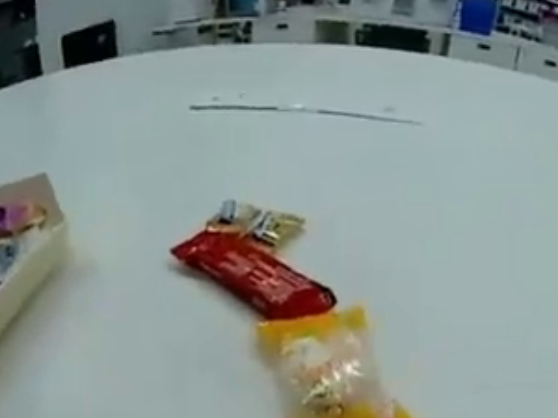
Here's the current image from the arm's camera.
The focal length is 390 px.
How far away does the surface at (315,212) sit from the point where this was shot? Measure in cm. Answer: Close to 26.7 centimeters.
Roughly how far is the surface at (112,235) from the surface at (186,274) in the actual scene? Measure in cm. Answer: Around 8.2 centimeters.
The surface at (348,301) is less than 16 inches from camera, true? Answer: yes
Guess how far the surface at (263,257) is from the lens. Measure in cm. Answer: Looks like 20.7 centimeters.
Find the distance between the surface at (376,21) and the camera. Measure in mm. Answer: I'd say 2023 millimeters.
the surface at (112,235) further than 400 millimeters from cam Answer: no
